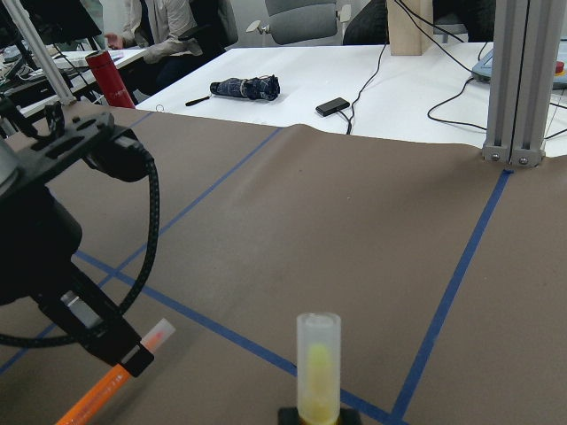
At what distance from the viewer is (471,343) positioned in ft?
1.189

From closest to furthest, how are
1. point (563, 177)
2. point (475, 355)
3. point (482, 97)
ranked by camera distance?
1. point (475, 355)
2. point (563, 177)
3. point (482, 97)

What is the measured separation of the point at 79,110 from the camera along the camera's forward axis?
113.7 centimetres

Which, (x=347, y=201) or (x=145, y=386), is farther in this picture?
(x=347, y=201)

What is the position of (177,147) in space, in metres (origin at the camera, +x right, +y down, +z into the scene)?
(-0.212, -0.127, 0.817)

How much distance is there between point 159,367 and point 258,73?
1.137 meters

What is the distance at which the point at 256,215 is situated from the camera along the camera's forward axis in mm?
582

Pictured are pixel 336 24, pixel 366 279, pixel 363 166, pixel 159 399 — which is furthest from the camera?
pixel 336 24

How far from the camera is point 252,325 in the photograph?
435mm

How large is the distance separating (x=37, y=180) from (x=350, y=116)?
0.825 m

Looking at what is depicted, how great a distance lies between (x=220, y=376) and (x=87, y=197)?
491 mm

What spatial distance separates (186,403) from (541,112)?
49.7 centimetres

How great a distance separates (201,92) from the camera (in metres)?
1.346

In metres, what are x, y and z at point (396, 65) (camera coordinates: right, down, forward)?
(0.315, -0.406, 1.142)

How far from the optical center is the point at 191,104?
128.1 cm

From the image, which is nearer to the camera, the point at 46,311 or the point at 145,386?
the point at 46,311

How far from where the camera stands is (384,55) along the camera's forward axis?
1223 mm

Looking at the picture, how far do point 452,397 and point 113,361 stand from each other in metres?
0.267

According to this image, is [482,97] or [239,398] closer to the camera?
[239,398]

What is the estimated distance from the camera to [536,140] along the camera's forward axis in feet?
1.627

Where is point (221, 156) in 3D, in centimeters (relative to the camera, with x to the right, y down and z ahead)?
(-11.4, -10.0, 74.3)

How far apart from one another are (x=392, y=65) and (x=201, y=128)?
1.991 ft

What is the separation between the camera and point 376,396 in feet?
1.137
